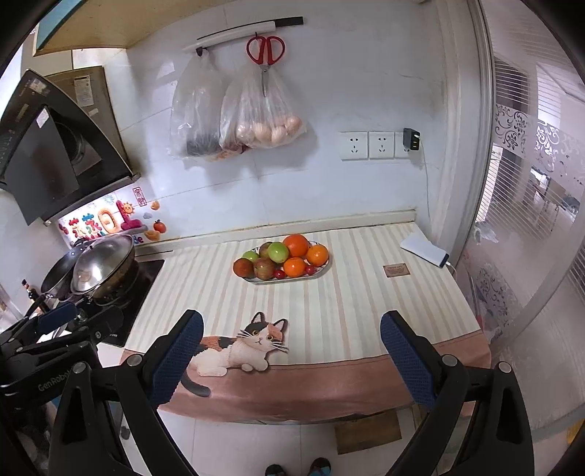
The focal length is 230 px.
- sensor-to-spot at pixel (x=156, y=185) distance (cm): 68.3
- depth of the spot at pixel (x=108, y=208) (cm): 72.6
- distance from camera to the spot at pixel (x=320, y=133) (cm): 59.5
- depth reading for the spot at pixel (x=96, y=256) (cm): 55.4
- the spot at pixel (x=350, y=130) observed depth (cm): 58.3
